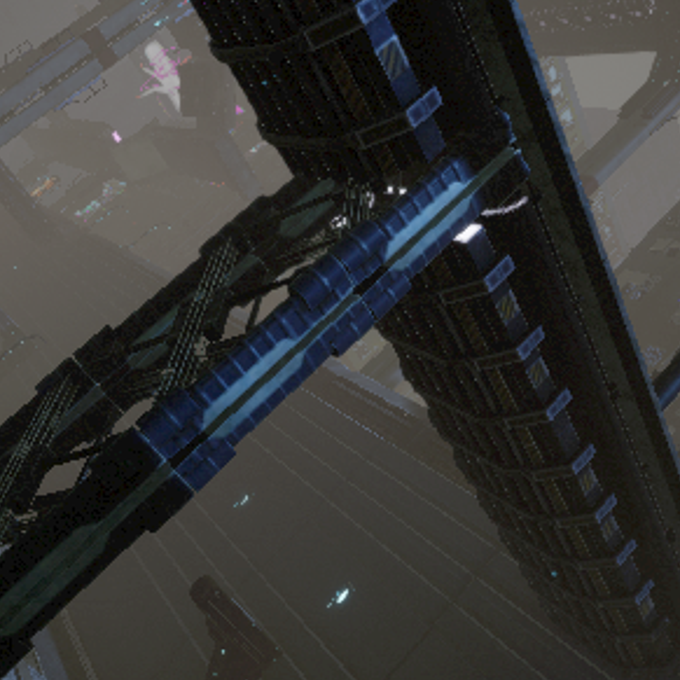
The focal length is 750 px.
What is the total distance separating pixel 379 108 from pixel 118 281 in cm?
4069

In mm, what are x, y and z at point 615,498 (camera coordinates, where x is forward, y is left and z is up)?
(13359, -4651, -2677)

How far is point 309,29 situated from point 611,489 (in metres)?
9.55

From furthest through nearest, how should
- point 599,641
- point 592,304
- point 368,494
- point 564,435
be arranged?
point 368,494 > point 599,641 > point 564,435 > point 592,304

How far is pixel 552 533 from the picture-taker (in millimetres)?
14041

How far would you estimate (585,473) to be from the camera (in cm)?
1287

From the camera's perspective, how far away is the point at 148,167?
77530 mm

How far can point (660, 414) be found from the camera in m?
12.2

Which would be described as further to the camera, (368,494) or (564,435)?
(368,494)

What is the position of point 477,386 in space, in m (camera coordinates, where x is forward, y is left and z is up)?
(11.83, -2.09, -0.69)

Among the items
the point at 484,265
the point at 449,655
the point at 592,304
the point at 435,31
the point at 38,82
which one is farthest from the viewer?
the point at 38,82

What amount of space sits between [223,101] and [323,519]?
1684 inches

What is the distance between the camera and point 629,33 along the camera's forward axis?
143 ft

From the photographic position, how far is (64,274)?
5241cm

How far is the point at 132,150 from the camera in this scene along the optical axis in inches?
3015

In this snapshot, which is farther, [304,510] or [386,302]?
[304,510]

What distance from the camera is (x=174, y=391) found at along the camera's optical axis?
8200 millimetres

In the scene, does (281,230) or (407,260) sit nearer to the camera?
(407,260)

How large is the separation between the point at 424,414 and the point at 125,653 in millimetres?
12740

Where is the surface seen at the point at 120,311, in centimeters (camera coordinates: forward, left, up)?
(4319, 1307, 173)

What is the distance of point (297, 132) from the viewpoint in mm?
9795

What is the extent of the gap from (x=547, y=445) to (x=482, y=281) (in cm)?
370

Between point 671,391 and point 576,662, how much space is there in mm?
8017
